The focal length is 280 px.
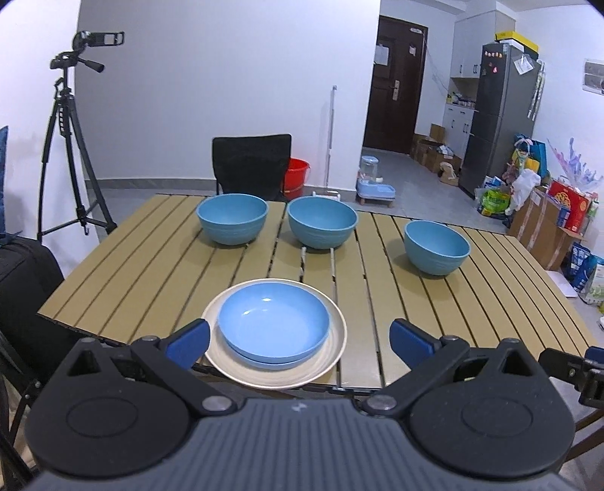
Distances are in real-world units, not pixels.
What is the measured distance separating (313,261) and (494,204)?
95.52 inches

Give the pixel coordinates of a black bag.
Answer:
(23, 280)

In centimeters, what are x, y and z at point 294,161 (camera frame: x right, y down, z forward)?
(-5.1, -63.4, 189.7)

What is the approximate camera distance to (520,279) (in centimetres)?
54.1

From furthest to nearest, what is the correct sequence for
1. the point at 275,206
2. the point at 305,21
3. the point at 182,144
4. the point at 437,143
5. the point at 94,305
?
1. the point at 437,143
2. the point at 182,144
3. the point at 305,21
4. the point at 275,206
5. the point at 94,305

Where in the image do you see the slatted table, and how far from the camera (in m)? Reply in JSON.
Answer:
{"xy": [151, 272], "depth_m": 0.470}

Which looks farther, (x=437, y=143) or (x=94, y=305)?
(x=437, y=143)

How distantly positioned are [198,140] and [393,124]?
302.8cm

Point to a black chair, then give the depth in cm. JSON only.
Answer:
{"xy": [251, 168], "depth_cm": 116.8}

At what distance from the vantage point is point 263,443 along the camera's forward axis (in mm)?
47

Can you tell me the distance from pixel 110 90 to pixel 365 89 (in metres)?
1.983

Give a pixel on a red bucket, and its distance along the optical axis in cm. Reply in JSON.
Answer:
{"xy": [296, 176], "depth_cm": 173.4}

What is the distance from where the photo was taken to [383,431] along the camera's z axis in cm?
4.9

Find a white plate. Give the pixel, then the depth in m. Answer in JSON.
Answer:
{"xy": [332, 351], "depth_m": 0.350}

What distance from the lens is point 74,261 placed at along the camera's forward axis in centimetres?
94.3

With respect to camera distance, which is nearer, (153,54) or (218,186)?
(218,186)

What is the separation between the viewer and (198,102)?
1.714 metres

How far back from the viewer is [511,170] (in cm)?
205.5

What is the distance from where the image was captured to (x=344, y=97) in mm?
1667

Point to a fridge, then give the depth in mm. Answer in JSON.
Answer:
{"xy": [498, 117], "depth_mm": 2008}

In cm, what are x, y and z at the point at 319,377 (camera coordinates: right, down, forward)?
(2.0, 14.1, 29.9)

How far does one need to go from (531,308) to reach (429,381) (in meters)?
0.607

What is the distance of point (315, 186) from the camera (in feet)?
6.638
